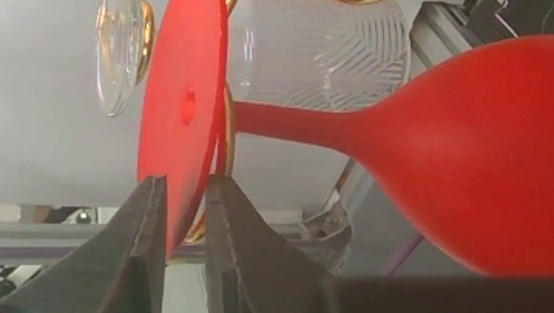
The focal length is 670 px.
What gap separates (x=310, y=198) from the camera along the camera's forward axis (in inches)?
30.02

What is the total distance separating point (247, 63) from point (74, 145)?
0.406 m

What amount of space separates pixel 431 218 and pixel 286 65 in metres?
0.097

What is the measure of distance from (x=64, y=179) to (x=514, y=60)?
53.0cm

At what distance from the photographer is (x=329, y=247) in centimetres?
74.8

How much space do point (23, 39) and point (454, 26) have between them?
0.370 meters

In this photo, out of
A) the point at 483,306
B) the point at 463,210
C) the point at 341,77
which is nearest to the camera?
the point at 483,306

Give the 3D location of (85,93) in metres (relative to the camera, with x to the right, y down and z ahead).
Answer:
(-0.169, -0.056, 0.573)

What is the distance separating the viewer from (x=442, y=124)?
0.180 m

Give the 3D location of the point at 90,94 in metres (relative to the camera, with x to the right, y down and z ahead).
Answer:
(-0.165, -0.054, 0.575)

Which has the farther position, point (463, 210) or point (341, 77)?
point (341, 77)

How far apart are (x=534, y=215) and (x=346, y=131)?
0.050m

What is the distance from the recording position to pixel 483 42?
1.893 ft

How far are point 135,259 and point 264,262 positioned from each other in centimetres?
1.8

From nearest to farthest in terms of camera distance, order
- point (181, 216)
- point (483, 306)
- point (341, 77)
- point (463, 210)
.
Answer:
point (483, 306)
point (181, 216)
point (463, 210)
point (341, 77)

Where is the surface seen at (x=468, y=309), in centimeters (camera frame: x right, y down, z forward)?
(0.9, 0.8, 3.6)

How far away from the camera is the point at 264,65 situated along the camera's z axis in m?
0.251

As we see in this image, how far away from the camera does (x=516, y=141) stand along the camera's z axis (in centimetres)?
17.5

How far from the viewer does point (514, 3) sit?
0.539m

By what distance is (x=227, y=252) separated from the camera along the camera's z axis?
0.097 metres

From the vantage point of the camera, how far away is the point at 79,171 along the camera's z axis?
0.638 m

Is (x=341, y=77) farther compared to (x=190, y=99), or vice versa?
(x=341, y=77)

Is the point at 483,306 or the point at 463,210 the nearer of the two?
the point at 483,306
